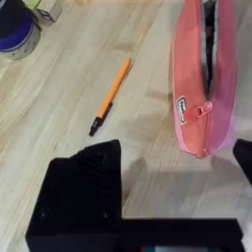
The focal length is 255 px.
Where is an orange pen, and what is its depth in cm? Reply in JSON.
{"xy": [110, 94], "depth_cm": 42.0}
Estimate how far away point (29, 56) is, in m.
0.488
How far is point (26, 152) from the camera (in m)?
0.435
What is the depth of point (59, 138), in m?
0.429
